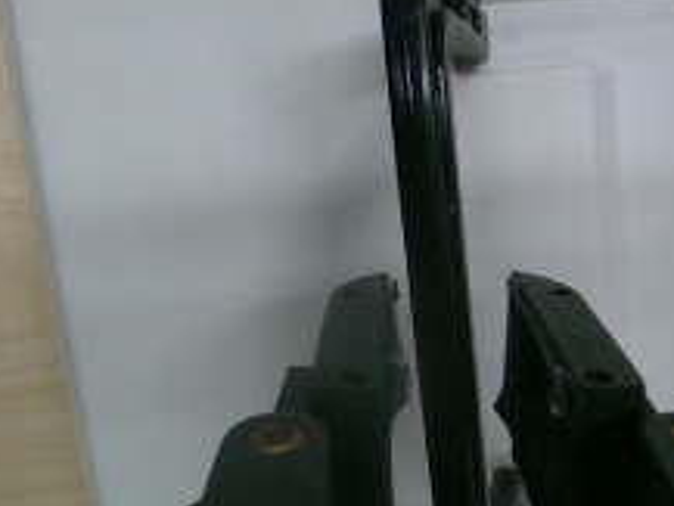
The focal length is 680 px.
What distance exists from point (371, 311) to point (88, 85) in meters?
0.094

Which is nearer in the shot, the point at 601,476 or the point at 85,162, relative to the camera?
the point at 601,476

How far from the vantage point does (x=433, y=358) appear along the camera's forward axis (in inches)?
3.26

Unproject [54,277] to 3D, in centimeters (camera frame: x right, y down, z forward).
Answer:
(-6.4, 0.6, 15.8)

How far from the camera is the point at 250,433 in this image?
0.071 m

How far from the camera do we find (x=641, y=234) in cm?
16.0

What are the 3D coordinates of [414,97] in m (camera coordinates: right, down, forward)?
(0.009, -0.018, 0.081)

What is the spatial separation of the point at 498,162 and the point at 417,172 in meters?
0.081

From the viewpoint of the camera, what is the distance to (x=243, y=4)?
0.153 meters

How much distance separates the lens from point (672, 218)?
160 millimetres

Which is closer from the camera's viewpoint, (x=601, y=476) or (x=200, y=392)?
(x=601, y=476)

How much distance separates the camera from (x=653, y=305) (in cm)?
16.2

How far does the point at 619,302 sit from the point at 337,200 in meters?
0.074

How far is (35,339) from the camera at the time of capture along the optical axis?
0.521ft

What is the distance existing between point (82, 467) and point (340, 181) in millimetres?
92

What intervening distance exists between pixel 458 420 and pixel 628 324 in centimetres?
9.8

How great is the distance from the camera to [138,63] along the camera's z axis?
0.504 ft

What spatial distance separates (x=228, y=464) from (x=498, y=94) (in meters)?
0.117

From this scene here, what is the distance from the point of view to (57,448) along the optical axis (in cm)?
16.2

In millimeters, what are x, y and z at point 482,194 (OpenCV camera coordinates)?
(35, -14, 158)
